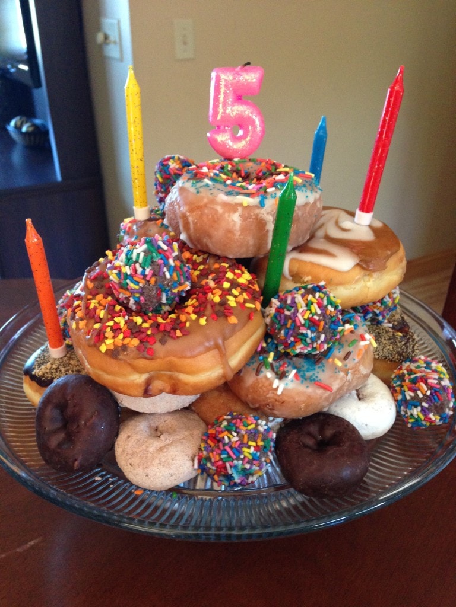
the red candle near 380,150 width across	0.7 centimetres.
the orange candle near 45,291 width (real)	0.8 centimetres.
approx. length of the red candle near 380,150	8.8 centimetres.
